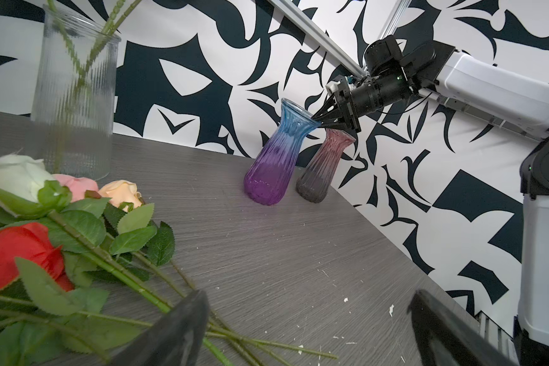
**Question:** How far must you still advance to be level with the green stem located at (71, 332)?
[A] 0.044 meters [B] 0.087 meters
**Answer:** [A] 0.044 meters

**Question:** I need to line up with the green stem located at (71, 332). How far sideways?
[A] right: 0.189 meters [B] left: 0.189 meters
**Answer:** [B] left: 0.189 meters

**Question:** Wrist camera view: which way, up or down, to aim the gripper at the green stem located at (71, 332)?
[A] down [B] up
**Answer:** [A] down

